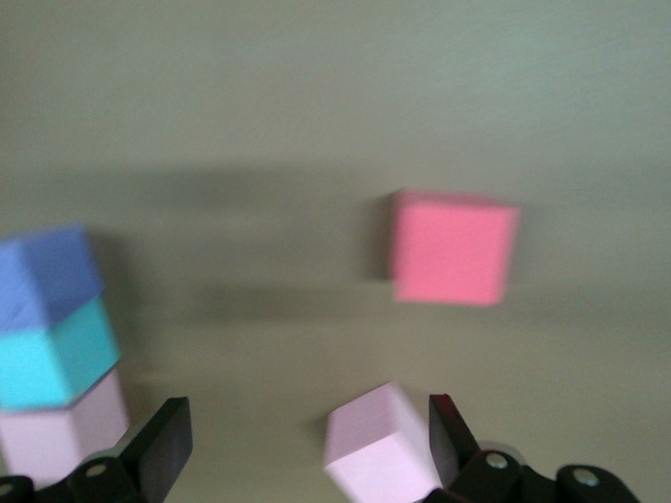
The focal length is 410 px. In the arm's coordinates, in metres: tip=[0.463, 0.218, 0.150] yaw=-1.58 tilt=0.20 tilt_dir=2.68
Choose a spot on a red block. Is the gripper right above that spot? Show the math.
Red block: at (453, 249)
Going straight down, the gripper lands at: (339, 273)
Error right in the picture ≈ 0.072 m
Error up in the picture ≈ 0.037 m
Picture right, in the arm's axes = (cos(yaw), sin(yaw)) = (cos(-1.58), sin(-1.58)) = (-0.009, -1.000)
Picture up, in the arm's axes = (-sin(yaw), cos(yaw)) = (1.000, -0.009)
Move = error right × picture right + error up × picture up = 0.072 × (-0.009, -1.000) + 0.037 × (1.000, -0.009) = (0.036, -0.072) m
Goal = tip + move = (0.463, 0.218) + (0.036, -0.072) = (0.499, 0.146) m
Distance to move = √(0.036² + (-0.072)²) = 0.080 m
Lined up (within 0.02 m)? 0.080 ≥ 0.02, so no
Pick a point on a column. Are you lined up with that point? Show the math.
Column: at (59, 351)
Going straight down, the gripper lands at: (339, 273)
Error right in the picture ≈ -0.196 m
Error up in the picture ≈ -0.043 m
Picture right, in the arm's axes = (cos(yaw), sin(yaw)) = (cos(-1.58), sin(-1.58)) = (-0.009, -1.000)
Picture up, in the arm's axes = (-sin(yaw), cos(yaw)) = (1.000, -0.009)
Move = error right × picture right + error up × picture up = -0.196 × (-0.009, -1.000) + (-0.043) × (1.000, -0.009) = (-0.041, 0.196) m
Goal = tip + move = (0.463, 0.218) + (-0.041, 0.196) = (0.422, 0.414) m
Distance to move = √((-0.041)² + 0.196²) = 0.200 m
Lined up (within 0.02 m)? 0.200 ≥ 0.02, so no
